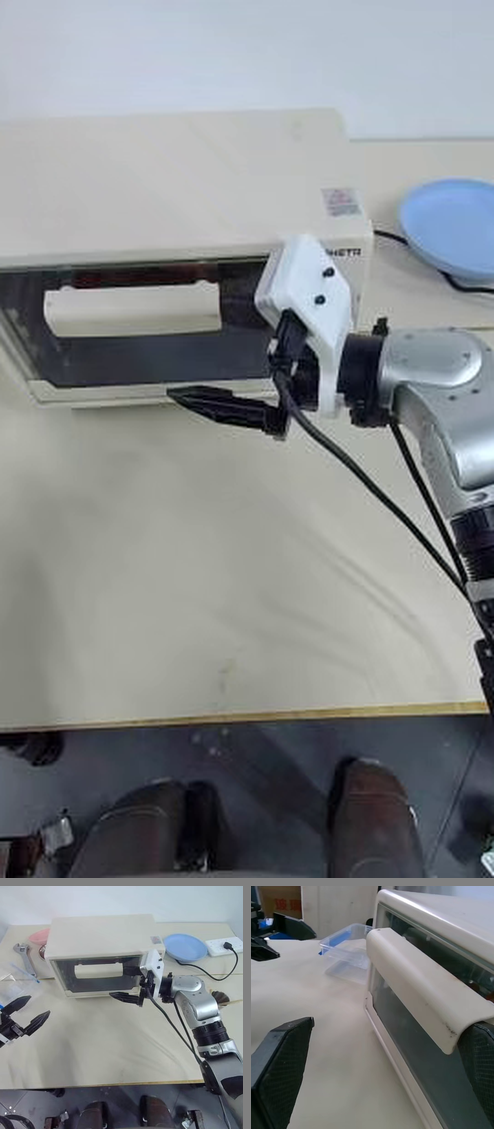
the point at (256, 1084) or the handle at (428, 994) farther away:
The handle at (428, 994).
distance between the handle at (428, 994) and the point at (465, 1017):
0.022 m.
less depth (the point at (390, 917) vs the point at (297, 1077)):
The point at (297, 1077).
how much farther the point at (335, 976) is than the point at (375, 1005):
0.189 m.
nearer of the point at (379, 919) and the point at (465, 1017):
The point at (465, 1017).
